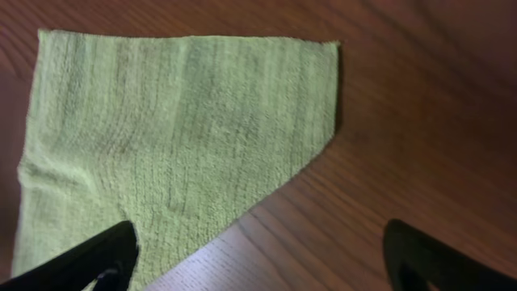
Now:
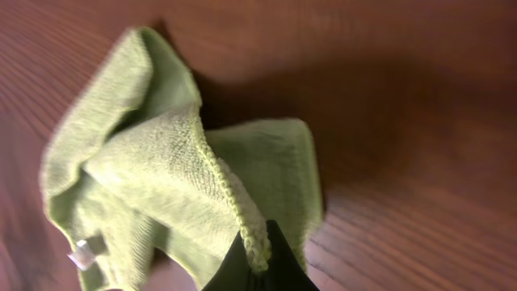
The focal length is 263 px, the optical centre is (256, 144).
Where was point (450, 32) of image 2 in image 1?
out of view
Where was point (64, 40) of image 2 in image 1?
[152, 29]
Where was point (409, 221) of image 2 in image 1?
[484, 255]
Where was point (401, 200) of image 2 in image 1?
[480, 239]
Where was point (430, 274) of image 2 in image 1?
out of view
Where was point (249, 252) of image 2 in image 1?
on the gripper
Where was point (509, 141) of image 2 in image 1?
out of view
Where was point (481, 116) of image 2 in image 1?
out of view
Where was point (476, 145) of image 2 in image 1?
out of view
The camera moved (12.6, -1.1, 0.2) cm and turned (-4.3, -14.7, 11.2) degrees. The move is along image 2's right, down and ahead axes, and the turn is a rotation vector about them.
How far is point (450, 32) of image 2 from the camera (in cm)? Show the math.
Match in image 1: out of view, so can't triangulate
Estimated depth ≈ 11.0 cm
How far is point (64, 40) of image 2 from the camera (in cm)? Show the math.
Match in image 1: (152, 29)
Lens distortion: small
Without the rotation = (152, 29) rotated by (4.3, 14.7, -11.2) degrees = (201, 30)
Parallax in x = 201 - 64 = 137 px
Pixels from centre = 201 - 256 = -55 px
Depth = (focal length * move right - pixels from centre * move ahead) / parallax = (263 * 12.6 - (-55) * 0.2) / 137 = (3313.8 - (-11)) / 137 = 3324.8 / 137 = 24.3 cm
